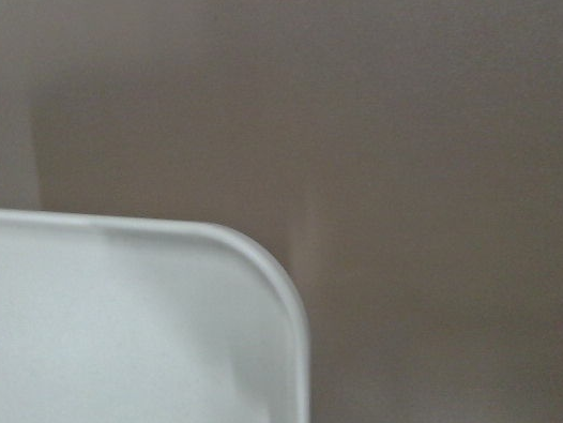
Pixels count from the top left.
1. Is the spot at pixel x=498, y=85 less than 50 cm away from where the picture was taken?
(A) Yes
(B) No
A
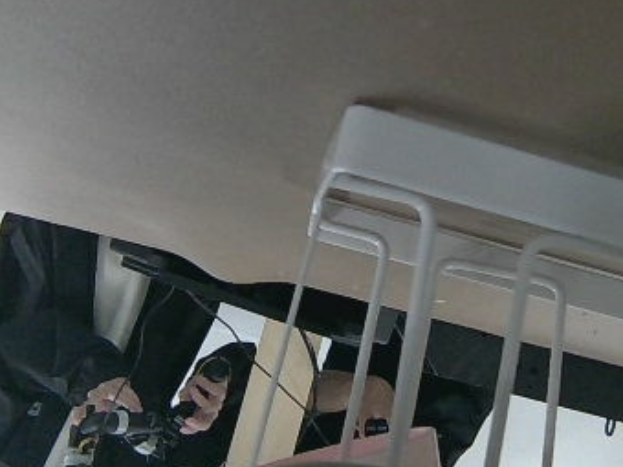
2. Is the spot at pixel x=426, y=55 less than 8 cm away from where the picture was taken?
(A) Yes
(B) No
B
